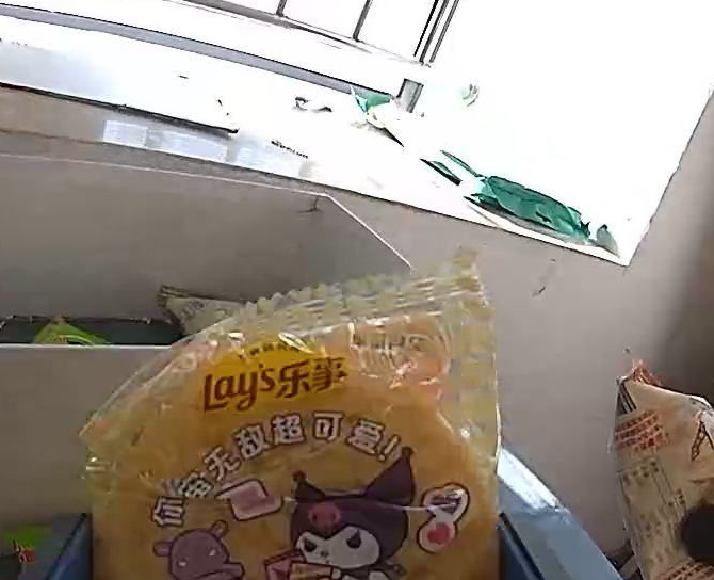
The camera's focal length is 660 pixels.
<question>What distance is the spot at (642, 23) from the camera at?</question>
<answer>79 centimeters</answer>
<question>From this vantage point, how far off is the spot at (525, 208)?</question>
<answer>75 centimeters</answer>
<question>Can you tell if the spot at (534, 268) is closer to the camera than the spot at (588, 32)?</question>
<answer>Yep</answer>
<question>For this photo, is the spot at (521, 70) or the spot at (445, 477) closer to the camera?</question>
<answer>The spot at (445, 477)</answer>
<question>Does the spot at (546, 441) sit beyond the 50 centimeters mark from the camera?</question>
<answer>Yep</answer>
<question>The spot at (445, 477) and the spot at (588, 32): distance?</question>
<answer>93 centimeters</answer>
